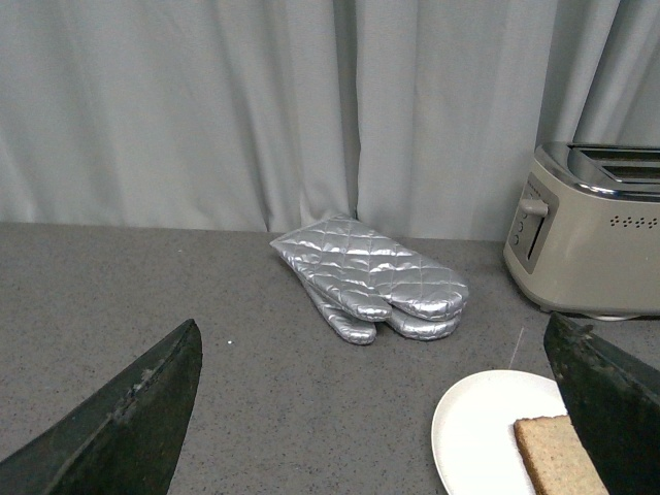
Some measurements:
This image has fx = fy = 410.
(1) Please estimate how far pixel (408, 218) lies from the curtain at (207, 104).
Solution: 14.1 in.
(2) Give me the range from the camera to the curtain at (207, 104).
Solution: 23.3 in.
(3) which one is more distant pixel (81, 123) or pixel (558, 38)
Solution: Pixel (81, 123).
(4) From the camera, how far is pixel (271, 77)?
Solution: 23.0 in.
